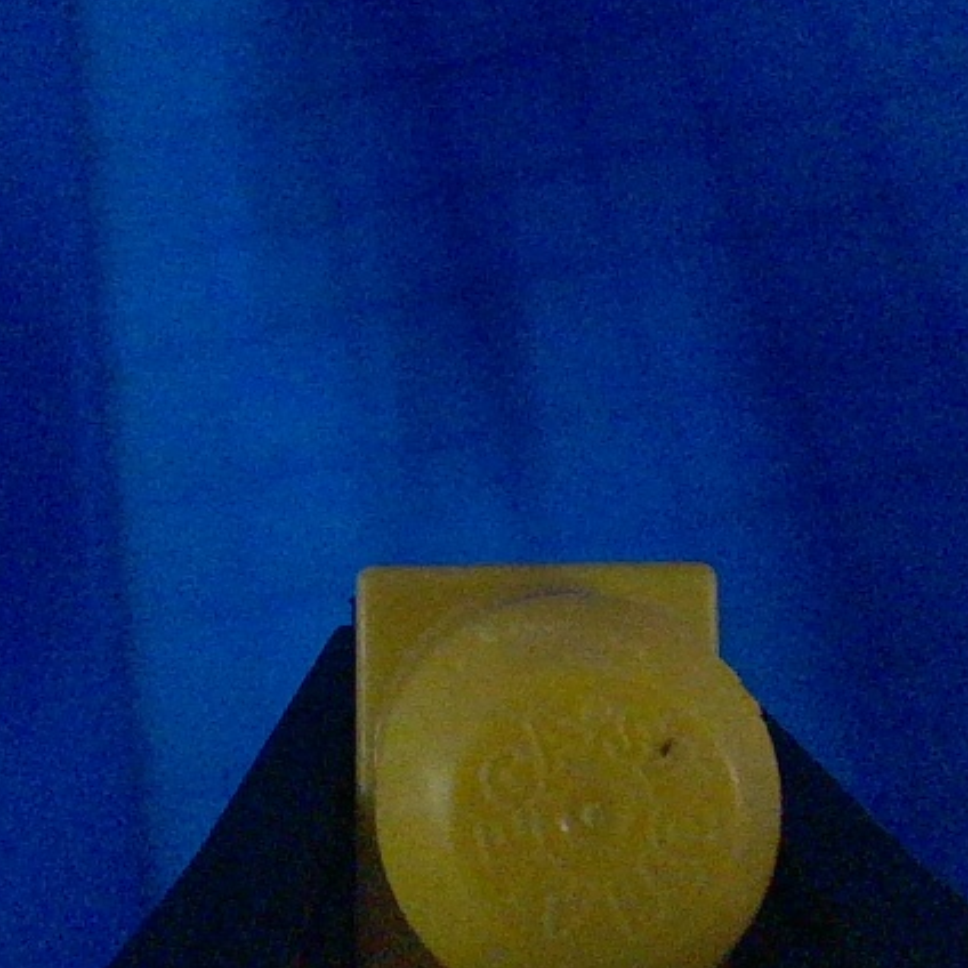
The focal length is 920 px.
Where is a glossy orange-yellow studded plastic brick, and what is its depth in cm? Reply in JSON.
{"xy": [571, 793], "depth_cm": 6.7}
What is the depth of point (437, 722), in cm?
6.8
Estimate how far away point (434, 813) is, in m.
0.066
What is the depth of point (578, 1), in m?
0.246
